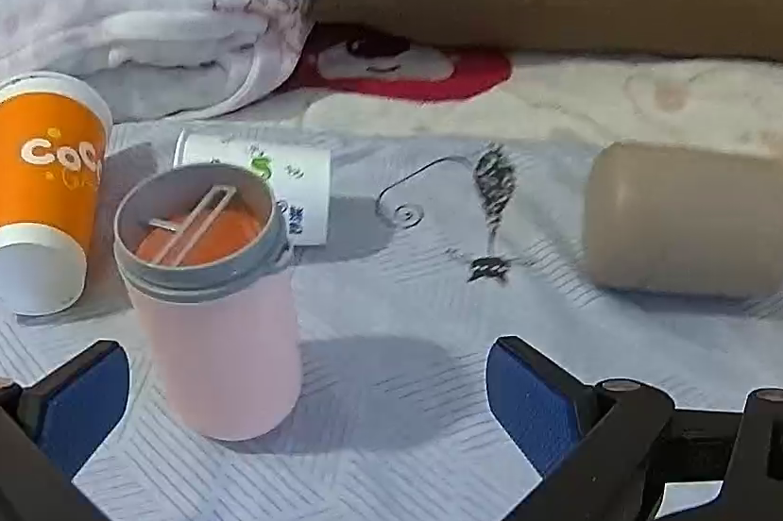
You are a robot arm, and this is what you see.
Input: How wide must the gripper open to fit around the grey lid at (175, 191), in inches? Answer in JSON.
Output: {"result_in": 2.3}
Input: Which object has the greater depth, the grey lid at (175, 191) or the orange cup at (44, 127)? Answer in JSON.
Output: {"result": "orange cup"}
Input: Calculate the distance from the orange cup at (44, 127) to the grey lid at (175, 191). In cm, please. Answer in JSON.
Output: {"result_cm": 16.5}
